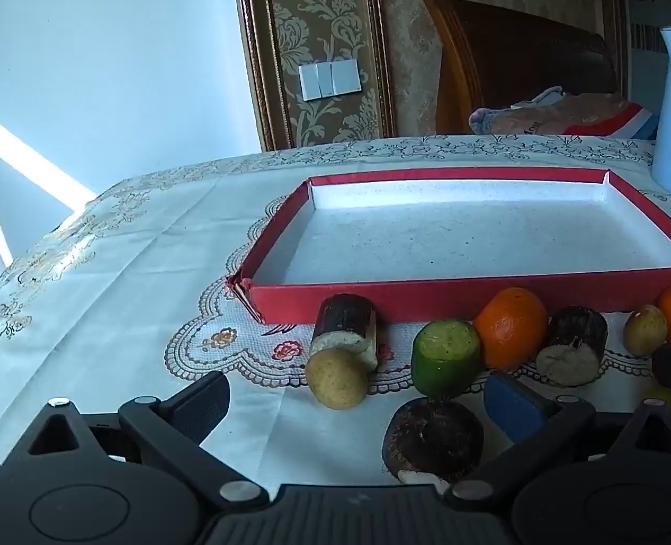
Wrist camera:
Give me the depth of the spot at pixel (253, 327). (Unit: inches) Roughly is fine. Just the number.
10
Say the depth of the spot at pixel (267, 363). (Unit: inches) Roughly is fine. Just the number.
9
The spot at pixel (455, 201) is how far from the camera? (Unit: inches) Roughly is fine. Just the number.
15
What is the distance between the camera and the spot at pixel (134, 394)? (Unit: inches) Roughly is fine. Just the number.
8
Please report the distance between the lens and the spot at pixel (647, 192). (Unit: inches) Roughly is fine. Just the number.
14
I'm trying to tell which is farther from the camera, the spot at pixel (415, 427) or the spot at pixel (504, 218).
spot at pixel (504, 218)
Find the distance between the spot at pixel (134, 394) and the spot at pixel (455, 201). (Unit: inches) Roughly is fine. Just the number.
13
